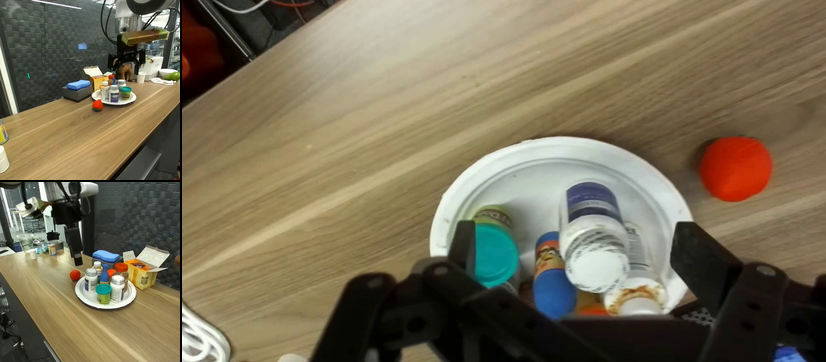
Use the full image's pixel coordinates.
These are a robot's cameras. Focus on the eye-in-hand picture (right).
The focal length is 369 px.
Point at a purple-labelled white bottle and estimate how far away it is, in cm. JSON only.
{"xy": [591, 200], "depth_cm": 26.0}
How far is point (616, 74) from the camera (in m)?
0.259
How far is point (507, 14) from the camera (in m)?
0.250
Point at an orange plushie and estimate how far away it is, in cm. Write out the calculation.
Location: (735, 168)
Edges: (720, 136), (750, 196)
Span in the image = √((750 - 720)² + (196 - 136)²) = 67 px
Physical span ≈ 4.5 cm
Distance = focal length × physical span / span in the image = 369 × 4.5 / 67 = 24.8 cm
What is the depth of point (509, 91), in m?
0.272
